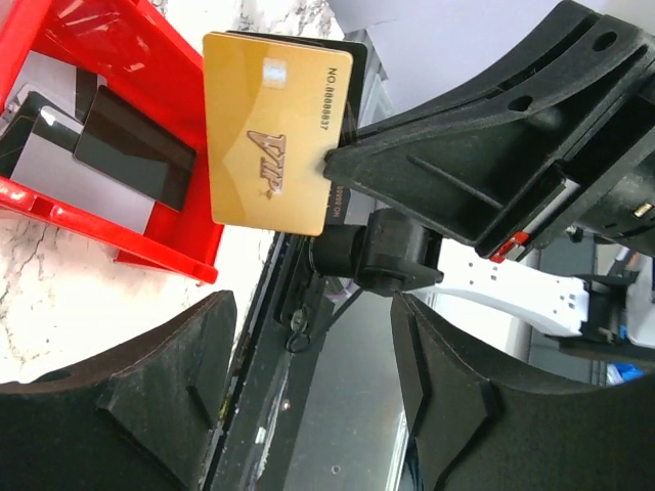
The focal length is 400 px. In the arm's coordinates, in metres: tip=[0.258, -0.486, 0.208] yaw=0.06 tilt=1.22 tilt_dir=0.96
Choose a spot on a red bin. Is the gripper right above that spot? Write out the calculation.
Red bin: at (107, 38)
Spot straight below the gripper: (61, 274)
Offset right in the image ~ 0.003 m
Offset up in the image ~ 0.131 m
Image right, in the arm's axes = (cos(yaw), sin(yaw)) = (cos(0.06), sin(0.06)) = (0.998, 0.060)
Image up, in the arm's axes = (-sin(yaw), cos(yaw)) = (-0.060, 0.998)
Move = offset right * image right + offset up * image up = 0.003 * (0.998, 0.060) + 0.131 * (-0.060, 0.998) = (-0.005, 0.131) m
New position = tip + move = (0.258, -0.486) + (-0.005, 0.131) = (0.253, -0.355) m
Distance to move = sqrt((-0.005)**2 + 0.131**2) = 0.131 m
Lined up (within 0.02 m)? 0.131 >= 0.02, so no
